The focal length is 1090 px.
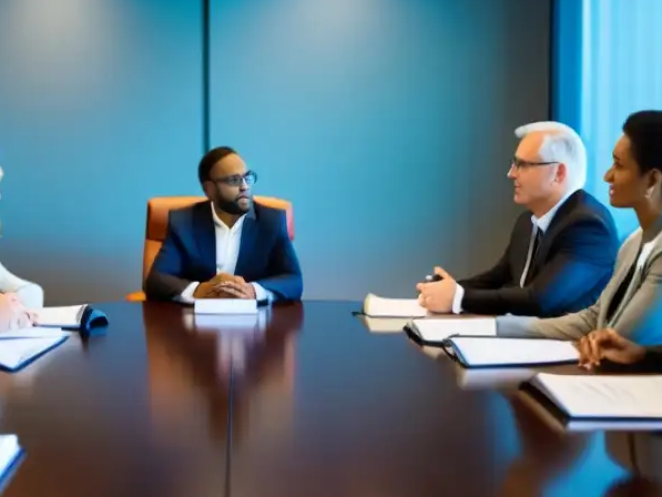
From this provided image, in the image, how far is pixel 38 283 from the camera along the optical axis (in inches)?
262

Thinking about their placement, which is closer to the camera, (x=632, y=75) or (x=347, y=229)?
(x=632, y=75)

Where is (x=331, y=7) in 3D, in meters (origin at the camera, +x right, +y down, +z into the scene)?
(0.00, -1.42, 6.55)

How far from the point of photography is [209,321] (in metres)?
3.43

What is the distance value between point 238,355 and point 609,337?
87 cm

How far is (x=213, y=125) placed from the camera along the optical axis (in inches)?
259

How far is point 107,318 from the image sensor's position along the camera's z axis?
10.9ft

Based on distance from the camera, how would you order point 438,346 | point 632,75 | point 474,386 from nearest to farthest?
point 474,386
point 438,346
point 632,75

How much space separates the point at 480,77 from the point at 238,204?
2.71 meters

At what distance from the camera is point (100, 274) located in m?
6.61

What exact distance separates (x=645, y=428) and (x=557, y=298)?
5.89 feet

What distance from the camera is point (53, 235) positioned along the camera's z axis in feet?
21.6

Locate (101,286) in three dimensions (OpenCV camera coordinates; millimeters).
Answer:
(-1410, 234, 6630)

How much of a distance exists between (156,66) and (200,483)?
17.5 ft

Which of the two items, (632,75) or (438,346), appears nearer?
(438,346)

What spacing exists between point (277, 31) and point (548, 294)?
11.3 feet

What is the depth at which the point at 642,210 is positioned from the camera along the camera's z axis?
301 cm

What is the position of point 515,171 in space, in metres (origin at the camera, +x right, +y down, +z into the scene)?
(0.65, -0.27, 3.94)

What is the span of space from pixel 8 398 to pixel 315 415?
23.5 inches

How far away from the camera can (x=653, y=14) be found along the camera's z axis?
16.0 ft

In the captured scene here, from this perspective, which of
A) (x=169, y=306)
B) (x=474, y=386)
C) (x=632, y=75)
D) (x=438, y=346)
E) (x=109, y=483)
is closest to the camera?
(x=109, y=483)

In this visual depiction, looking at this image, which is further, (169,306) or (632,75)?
(632,75)

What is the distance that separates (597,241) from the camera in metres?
3.69
